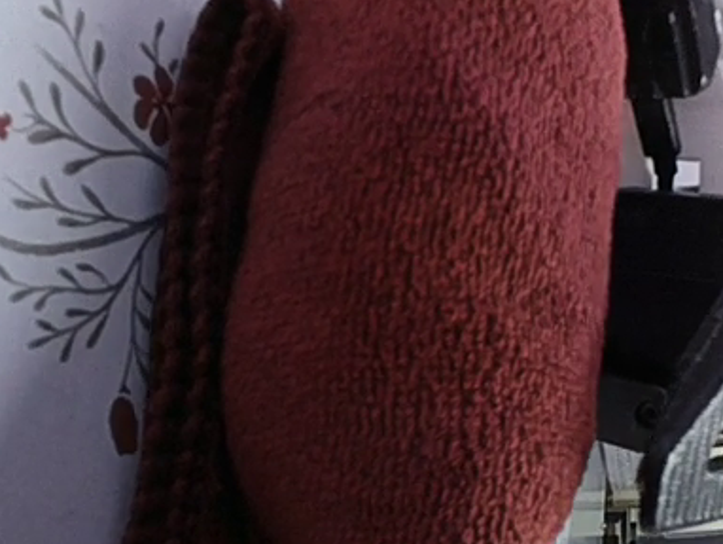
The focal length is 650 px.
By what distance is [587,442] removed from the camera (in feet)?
0.260

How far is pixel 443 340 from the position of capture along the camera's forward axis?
66 mm

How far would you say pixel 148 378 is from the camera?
0.091 metres

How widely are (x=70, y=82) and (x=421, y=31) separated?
0.048m

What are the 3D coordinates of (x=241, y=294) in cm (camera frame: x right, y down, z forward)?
(-1.4, 0.3, 7.6)

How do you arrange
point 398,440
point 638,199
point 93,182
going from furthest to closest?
point 638,199
point 93,182
point 398,440

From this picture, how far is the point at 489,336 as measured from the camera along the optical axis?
0.067 metres

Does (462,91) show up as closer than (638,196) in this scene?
Yes

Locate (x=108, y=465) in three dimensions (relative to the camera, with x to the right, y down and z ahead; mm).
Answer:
(-35, 26, 81)

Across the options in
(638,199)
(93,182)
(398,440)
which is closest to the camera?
(398,440)

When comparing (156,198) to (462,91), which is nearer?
(462,91)

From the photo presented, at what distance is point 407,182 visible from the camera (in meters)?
0.069

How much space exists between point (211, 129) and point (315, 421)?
0.050 meters

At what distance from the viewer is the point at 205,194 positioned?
0.304ft

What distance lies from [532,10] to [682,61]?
8.0 cm

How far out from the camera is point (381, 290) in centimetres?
6.7

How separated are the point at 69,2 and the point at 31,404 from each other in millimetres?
55

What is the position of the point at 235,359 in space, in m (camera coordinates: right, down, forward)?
(-0.015, 0.010, 0.074)

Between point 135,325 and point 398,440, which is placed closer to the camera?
point 398,440

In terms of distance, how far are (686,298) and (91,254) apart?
120 mm

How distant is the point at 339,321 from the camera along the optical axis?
0.067 m

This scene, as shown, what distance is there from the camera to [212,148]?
0.305 feet

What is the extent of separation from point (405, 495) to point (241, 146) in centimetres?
5.6
